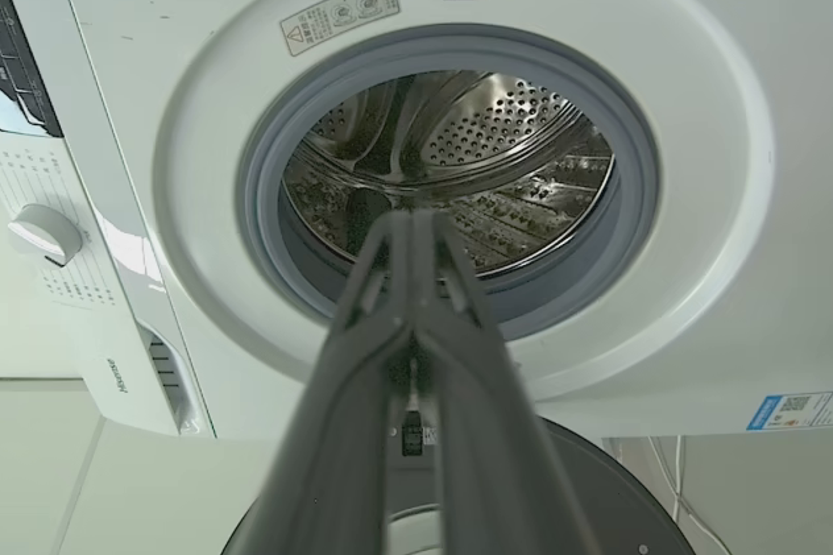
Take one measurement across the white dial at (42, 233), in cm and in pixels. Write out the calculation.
Actual size ≈ 5.5 cm
Endpoints: (20, 211), (69, 260)
Size in the image = √((69 − 20)² + (260 − 211)²) = 69 px
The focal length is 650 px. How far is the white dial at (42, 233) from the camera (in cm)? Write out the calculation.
Distance from the camera = focal length × actual size ÷ size in the image = 650 × 5.5 ÷ 69 = 51.8 cm
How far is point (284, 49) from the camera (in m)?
0.439
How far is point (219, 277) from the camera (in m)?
0.578
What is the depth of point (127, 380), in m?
0.672
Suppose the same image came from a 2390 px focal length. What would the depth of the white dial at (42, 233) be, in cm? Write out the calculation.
Distance from the camera = focal length × actual size ÷ size in the image = 2390 × 5.5 ÷ 69 = 190.5 cm
